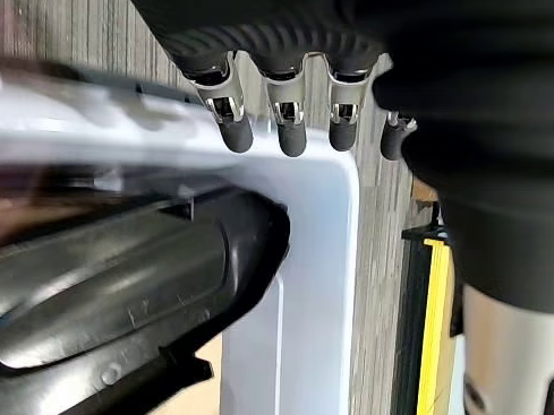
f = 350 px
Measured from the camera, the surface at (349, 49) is 9.1 cm away.
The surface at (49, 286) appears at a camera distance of 21.0 cm.
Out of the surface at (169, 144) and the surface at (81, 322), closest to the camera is the surface at (169, 144).
